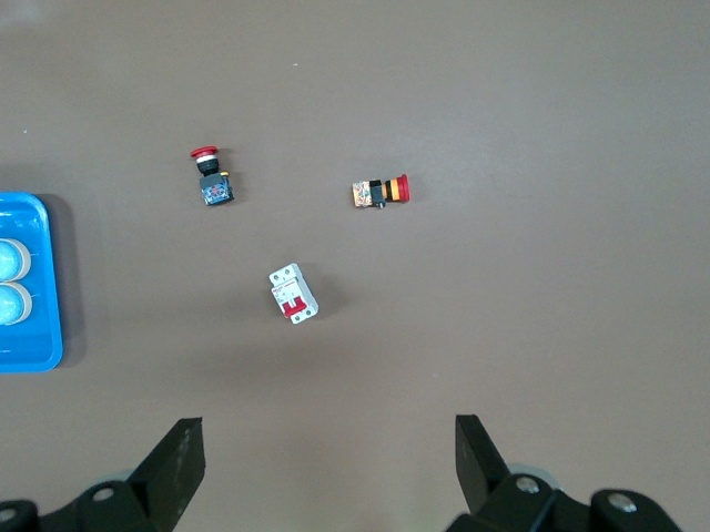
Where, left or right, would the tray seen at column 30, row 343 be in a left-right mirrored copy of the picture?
right
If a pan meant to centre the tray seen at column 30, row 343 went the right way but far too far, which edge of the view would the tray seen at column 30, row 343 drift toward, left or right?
right
